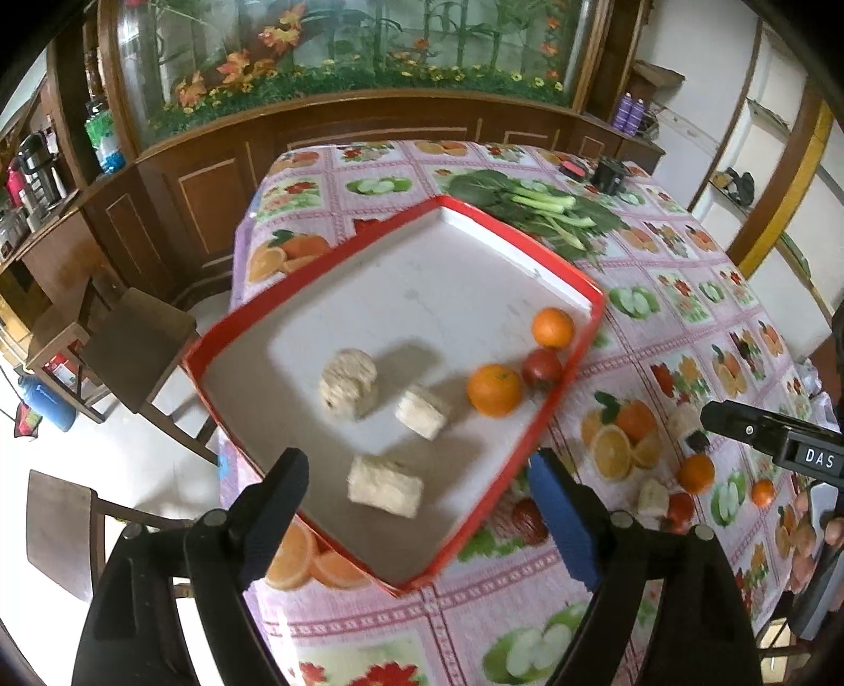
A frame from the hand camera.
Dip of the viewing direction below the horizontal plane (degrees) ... 55°
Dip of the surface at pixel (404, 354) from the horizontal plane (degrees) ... 2°
